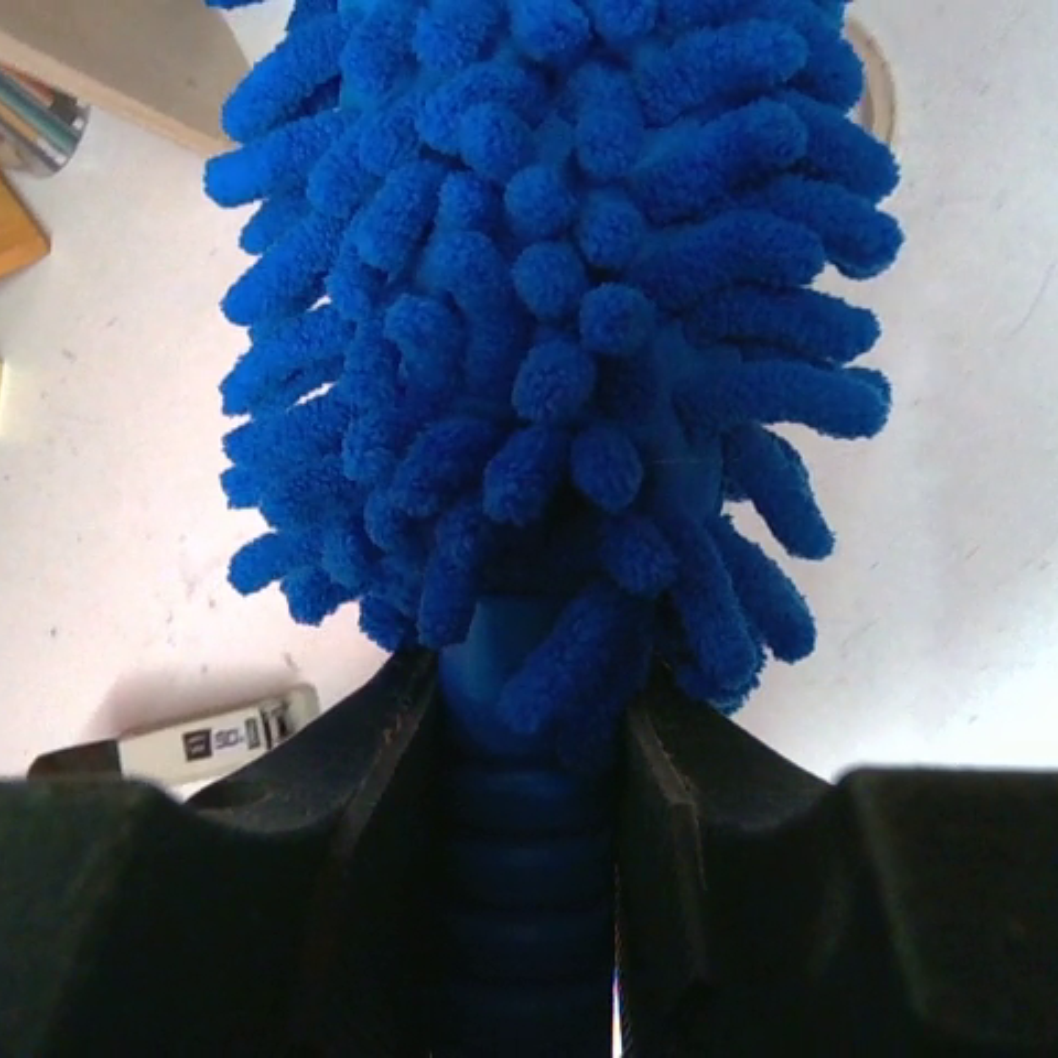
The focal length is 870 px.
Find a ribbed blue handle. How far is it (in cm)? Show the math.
Position in the image: (527, 838)
Edges: (446, 828), (611, 830)
Size in pixels = sqrt((611 - 446)^2 + (830 - 828)^2) = 165 px
True size: about 2.1 cm
Distance = focal length * true size / size in pixels = 870 * 2.1 / 165 = 11.1 cm
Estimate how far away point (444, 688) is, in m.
0.110
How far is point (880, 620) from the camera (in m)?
0.275
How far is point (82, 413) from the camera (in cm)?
50.8
